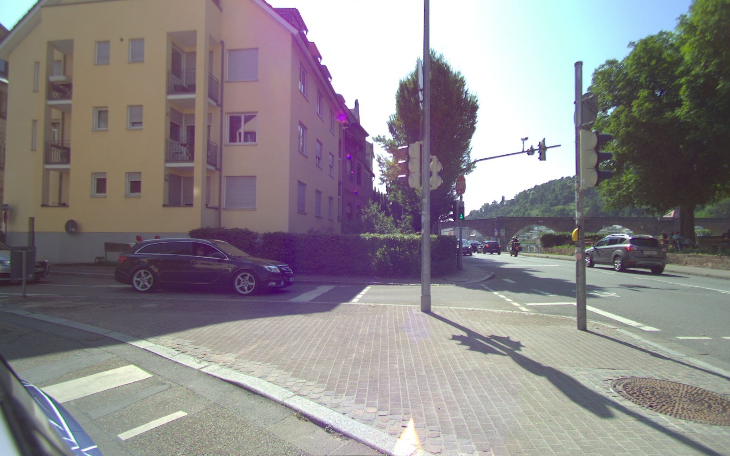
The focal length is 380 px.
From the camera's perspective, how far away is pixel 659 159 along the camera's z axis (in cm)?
2740

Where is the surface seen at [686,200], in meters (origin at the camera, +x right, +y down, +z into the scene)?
(22.45, -1.72, 25.99)

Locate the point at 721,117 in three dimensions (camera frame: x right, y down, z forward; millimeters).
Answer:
(19439, -5702, 20392)

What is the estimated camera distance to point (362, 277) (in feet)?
47.6

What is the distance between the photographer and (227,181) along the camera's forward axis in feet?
55.0

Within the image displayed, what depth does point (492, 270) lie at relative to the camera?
59.0ft

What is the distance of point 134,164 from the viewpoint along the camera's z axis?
52.2 feet

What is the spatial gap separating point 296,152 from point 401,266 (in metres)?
7.22

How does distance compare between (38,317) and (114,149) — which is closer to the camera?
(38,317)

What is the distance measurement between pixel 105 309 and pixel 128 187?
10.8m

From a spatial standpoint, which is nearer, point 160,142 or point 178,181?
point 160,142

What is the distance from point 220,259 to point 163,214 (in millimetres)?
7486

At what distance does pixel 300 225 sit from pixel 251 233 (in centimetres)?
249

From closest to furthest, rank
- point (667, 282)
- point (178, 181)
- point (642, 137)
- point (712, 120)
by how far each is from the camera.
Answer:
point (667, 282) < point (178, 181) < point (712, 120) < point (642, 137)

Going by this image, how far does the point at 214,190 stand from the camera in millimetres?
16751

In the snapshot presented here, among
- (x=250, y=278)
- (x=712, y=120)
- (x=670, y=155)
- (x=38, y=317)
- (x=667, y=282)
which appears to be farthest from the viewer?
(x=670, y=155)

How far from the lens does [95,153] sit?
16195 millimetres

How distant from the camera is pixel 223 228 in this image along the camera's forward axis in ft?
51.8

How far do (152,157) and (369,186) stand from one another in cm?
2273

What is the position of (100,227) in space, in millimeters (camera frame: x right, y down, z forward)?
(-10944, 12, 16053)

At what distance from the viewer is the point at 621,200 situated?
31.0 m

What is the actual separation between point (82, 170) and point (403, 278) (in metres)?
14.3

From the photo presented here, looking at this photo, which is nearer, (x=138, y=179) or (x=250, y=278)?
(x=250, y=278)
